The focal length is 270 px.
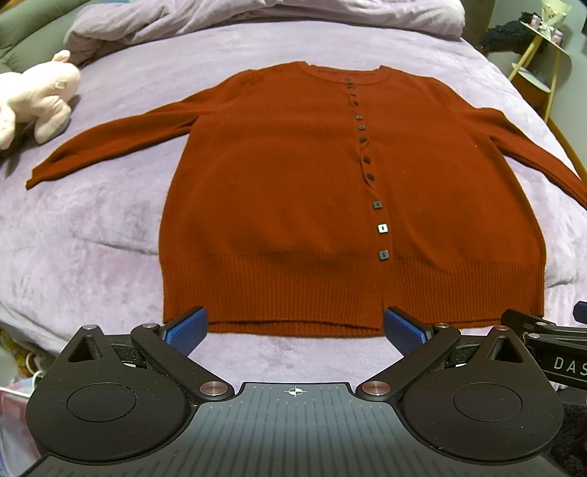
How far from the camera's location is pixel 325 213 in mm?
283

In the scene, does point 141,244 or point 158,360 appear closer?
point 158,360

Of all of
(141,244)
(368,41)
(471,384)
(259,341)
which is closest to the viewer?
(471,384)

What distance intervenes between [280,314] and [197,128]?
281 millimetres

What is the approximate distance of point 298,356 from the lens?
235 mm

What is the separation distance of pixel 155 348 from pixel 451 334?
10.2cm

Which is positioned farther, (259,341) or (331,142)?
(331,142)

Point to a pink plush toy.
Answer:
(37,98)

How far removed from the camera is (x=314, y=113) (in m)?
0.38

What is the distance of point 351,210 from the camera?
285 millimetres

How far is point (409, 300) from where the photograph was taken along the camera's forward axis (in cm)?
25.0

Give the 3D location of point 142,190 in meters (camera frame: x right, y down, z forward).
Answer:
(-0.202, -0.069, 0.320)

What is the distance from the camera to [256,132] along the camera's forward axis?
351mm

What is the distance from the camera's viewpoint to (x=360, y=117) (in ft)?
1.23

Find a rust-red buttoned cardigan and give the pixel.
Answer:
(286, 198)

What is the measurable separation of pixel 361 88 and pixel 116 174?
43.7cm

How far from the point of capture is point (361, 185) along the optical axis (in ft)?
0.99

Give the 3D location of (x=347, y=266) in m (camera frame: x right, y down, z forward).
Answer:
(0.049, 0.022, 0.259)

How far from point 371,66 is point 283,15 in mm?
500
